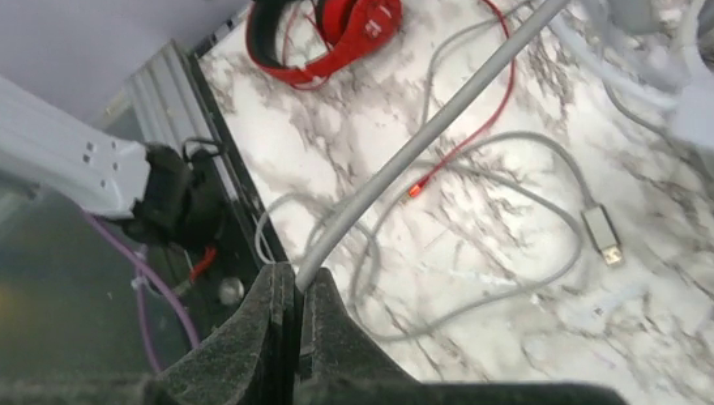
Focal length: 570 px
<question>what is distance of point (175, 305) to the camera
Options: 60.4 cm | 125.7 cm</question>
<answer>60.4 cm</answer>
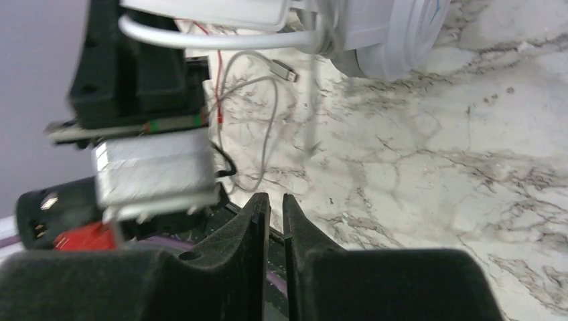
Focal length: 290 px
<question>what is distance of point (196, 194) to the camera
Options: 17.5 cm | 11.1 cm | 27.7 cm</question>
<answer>11.1 cm</answer>
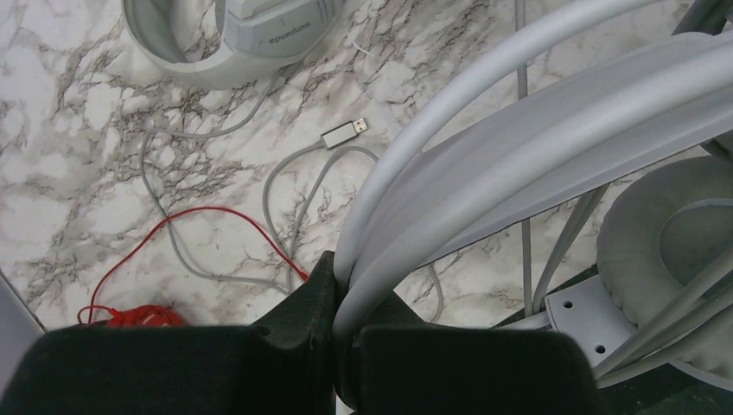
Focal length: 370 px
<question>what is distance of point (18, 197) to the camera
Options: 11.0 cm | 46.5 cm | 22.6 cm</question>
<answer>46.5 cm</answer>
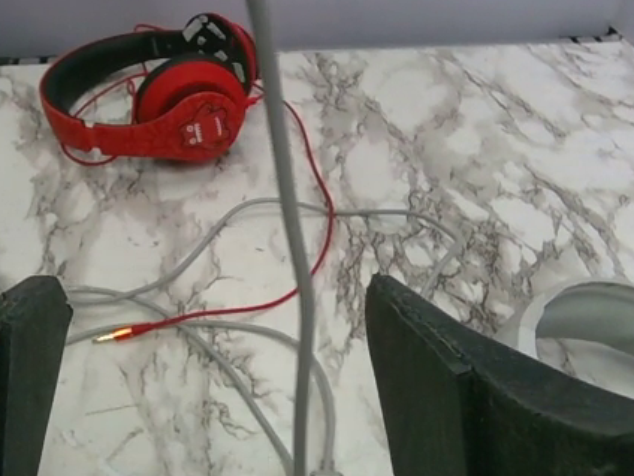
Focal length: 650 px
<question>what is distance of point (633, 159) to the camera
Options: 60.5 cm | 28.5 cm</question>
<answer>60.5 cm</answer>
